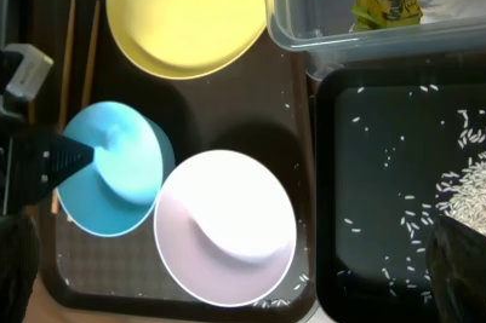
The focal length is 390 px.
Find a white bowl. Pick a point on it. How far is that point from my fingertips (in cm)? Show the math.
Where the fingertips would meet: at (227, 250), depth ≈ 9.5 cm
White bowl: at (224, 220), depth ≈ 35.0 cm
Ahead = object depth - fingertip depth = 35.0 - 9.5 = 25.5 cm
Right of the fingertips ≈ -0.3 cm
Down from the fingertips ≈ 6.8 cm
Distance = √(ahead² + right² + down²) = √(25.5² + (-0.3)² + 6.8²) = 26.4 cm
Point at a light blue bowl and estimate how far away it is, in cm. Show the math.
Location: (108, 194)
Opposite edges: (80, 227), (137, 113)
Apparent span = √((137 - 80)² + (227 - 113)²) = 127 px
Actual span ≈ 11.7 cm
Depth = focal length · actual span / apparent span = 390 · 11.7 / 127 = 35.9 cm
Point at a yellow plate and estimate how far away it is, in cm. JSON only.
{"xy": [187, 21], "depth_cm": 38.6}
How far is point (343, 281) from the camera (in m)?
0.313
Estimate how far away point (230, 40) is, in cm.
36.7
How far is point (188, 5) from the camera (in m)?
0.388
